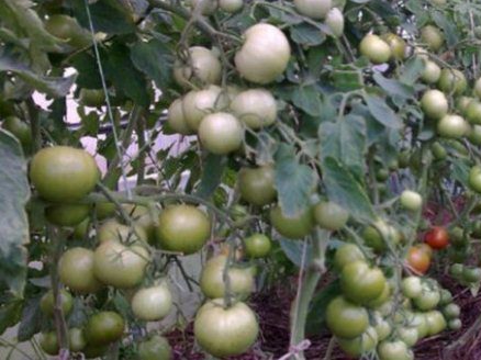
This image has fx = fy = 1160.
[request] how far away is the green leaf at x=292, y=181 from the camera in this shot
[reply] ~49.4 in
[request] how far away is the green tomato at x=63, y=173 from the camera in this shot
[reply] ~48.9 in
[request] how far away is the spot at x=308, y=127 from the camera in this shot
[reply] ~56.6 in
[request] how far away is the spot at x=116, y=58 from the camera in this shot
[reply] ~59.4 in
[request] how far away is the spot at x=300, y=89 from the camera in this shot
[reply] ~55.6 in
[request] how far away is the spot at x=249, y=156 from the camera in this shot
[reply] ~52.7 in
